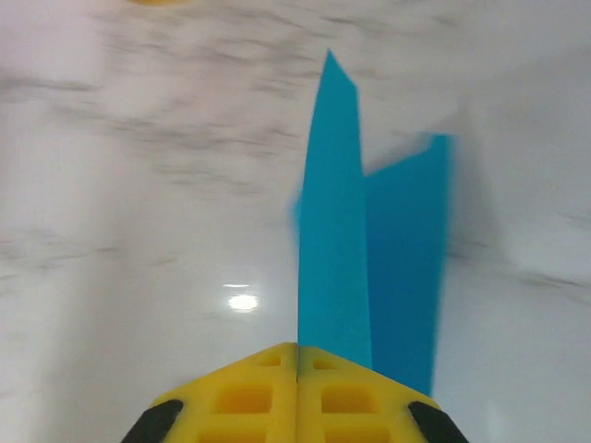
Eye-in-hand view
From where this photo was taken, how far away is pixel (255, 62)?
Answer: 19.8 centimeters
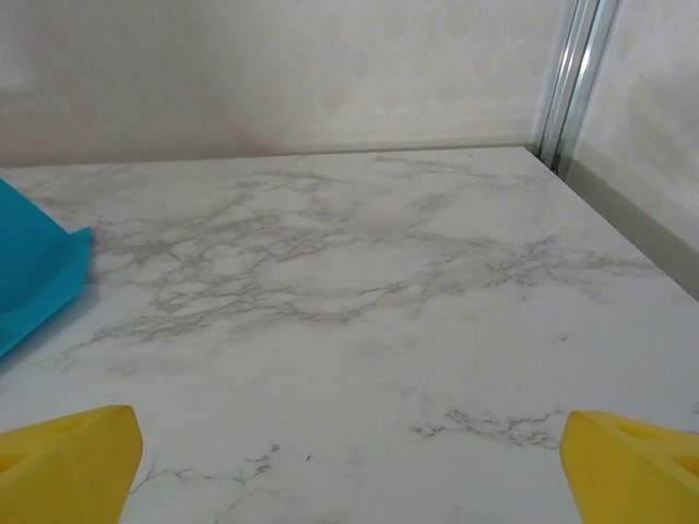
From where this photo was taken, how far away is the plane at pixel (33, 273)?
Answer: 29.6 centimeters
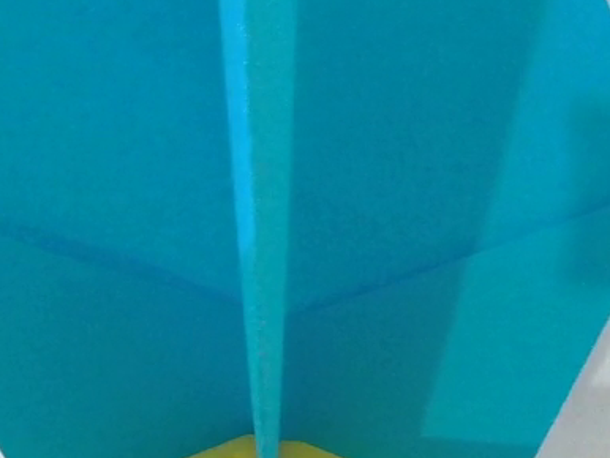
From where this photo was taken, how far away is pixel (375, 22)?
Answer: 9.4 centimeters
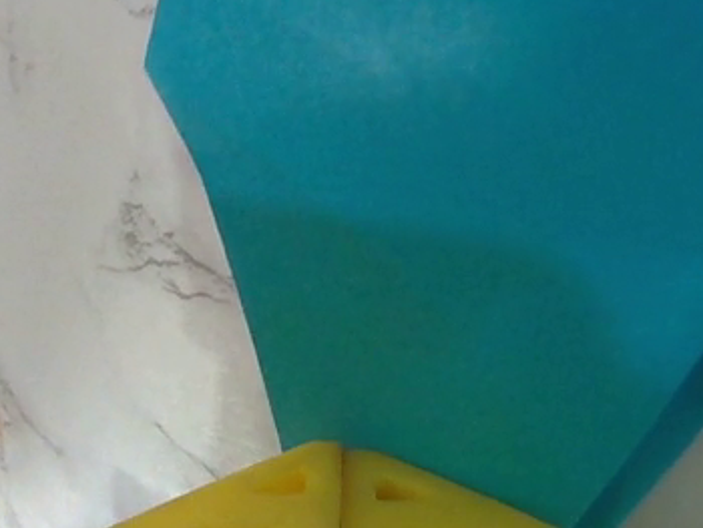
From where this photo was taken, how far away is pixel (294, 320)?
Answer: 9.9 centimeters
